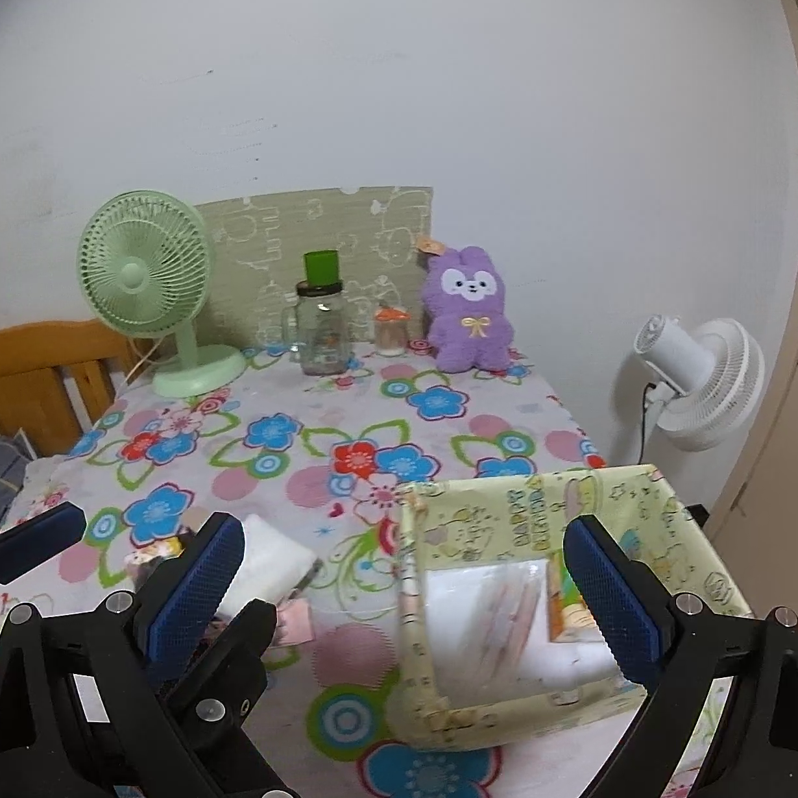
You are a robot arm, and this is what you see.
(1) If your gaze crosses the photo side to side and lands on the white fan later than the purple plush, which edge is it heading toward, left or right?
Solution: Right.
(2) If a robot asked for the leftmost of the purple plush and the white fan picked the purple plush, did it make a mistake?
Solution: No.
